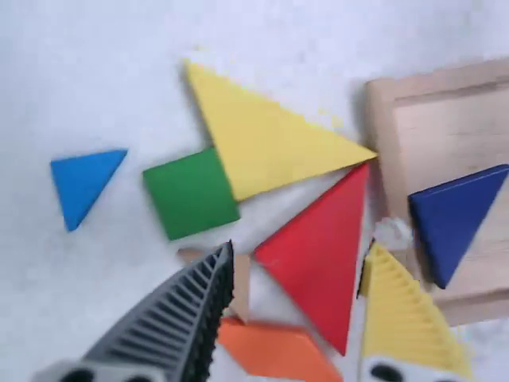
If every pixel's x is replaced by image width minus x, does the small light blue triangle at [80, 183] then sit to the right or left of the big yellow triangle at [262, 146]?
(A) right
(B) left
A
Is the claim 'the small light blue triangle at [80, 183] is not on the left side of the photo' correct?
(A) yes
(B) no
B
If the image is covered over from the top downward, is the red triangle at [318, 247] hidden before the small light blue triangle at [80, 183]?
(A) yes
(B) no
B
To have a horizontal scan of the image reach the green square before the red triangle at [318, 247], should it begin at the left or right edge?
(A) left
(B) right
A
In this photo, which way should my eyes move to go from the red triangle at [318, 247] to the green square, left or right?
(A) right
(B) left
B
